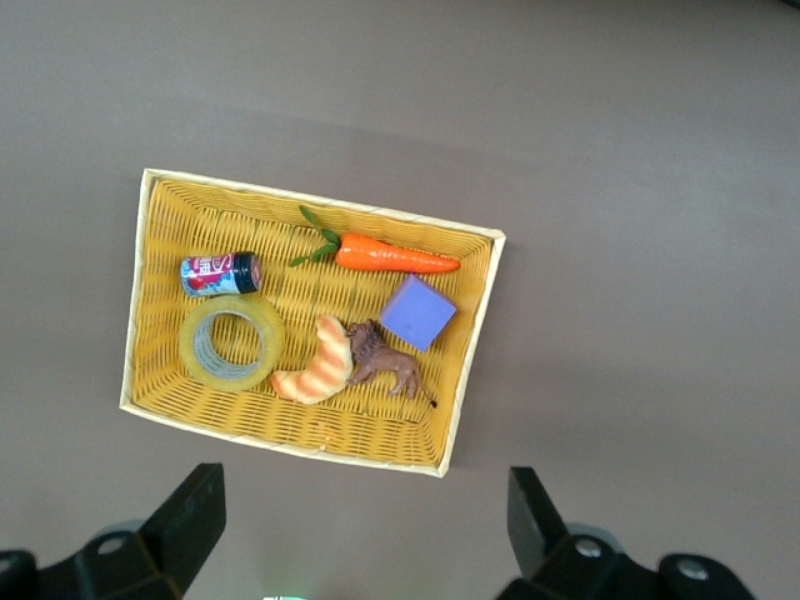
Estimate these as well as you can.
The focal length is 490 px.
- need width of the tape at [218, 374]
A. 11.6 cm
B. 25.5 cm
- A.
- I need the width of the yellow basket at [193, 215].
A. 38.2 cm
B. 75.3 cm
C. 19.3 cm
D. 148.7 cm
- A.
